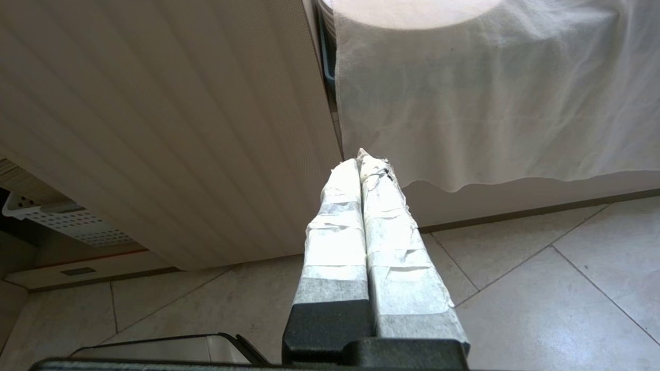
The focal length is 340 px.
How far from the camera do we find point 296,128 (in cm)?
41.4

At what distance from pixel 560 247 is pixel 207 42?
2.372 ft

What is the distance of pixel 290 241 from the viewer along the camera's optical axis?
26.51 inches

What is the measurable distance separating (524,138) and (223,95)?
1.316ft

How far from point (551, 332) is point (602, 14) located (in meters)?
0.506

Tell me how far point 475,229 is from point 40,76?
73.9cm

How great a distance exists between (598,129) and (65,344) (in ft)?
3.629

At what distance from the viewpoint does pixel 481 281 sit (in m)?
0.651

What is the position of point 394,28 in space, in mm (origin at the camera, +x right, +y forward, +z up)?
(70, 362, 170)

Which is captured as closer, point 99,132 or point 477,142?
point 99,132

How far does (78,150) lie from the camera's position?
41.9 centimetres

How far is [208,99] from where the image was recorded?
0.369 m

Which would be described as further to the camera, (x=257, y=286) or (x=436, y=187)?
(x=257, y=286)

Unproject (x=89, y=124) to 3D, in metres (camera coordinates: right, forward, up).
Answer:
(-0.278, 0.386, 0.070)

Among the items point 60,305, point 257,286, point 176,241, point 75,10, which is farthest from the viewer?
point 60,305

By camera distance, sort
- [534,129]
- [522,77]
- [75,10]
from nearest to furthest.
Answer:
[75,10] < [522,77] < [534,129]

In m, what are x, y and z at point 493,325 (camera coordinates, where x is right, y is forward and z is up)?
(0.296, 0.602, -0.255)

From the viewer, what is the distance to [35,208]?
628 millimetres

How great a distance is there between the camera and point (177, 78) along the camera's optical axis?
0.346 metres

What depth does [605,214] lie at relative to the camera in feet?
2.260

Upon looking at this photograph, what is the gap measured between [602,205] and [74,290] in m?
1.238

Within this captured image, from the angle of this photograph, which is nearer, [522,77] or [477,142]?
[522,77]

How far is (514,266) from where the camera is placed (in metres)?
0.657
